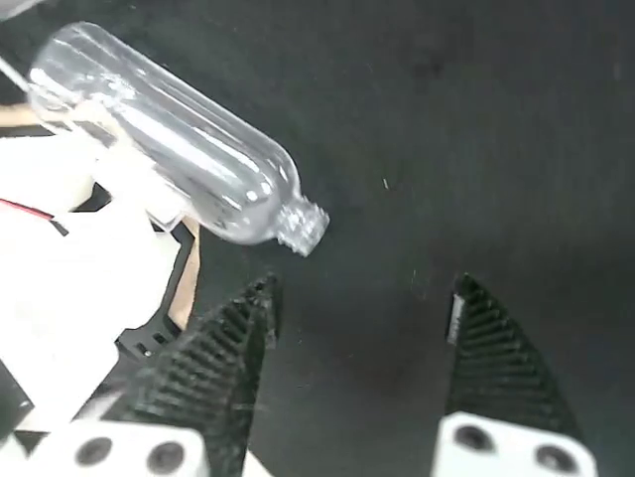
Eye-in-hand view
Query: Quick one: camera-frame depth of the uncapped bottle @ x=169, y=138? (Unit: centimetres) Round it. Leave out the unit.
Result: 17
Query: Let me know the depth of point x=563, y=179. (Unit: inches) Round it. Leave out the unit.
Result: 6
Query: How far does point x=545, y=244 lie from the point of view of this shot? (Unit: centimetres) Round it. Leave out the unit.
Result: 18
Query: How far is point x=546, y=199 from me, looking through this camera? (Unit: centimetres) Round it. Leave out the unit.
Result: 17
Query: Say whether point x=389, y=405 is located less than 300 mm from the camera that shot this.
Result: Yes
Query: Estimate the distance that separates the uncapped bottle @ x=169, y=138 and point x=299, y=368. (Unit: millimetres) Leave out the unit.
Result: 134
